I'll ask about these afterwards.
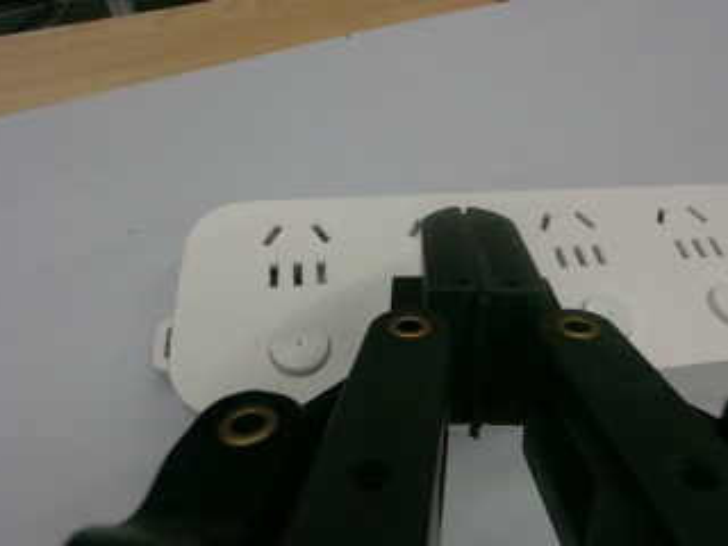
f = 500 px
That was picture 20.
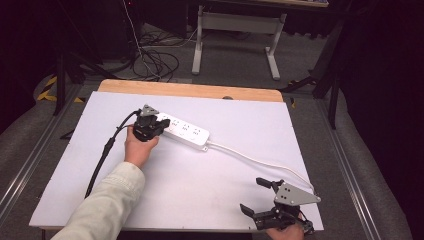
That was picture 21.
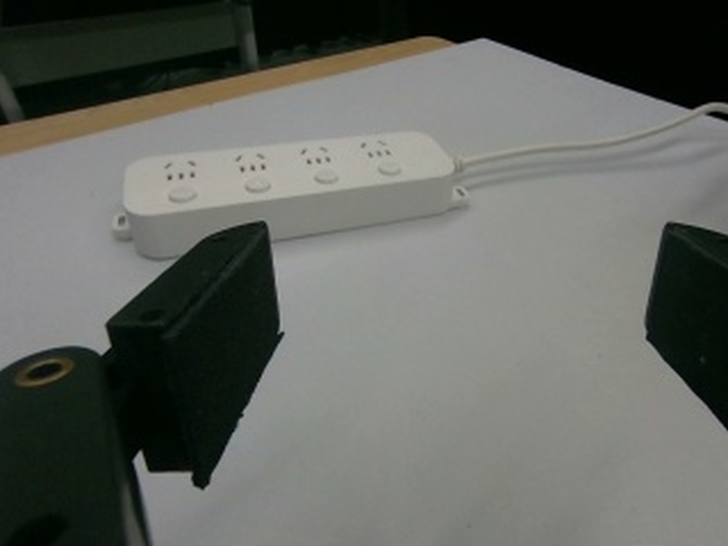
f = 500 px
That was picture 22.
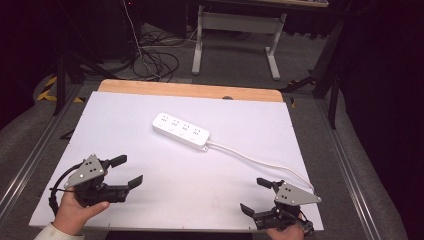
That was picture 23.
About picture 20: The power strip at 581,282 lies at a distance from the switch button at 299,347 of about 8.3 centimetres.
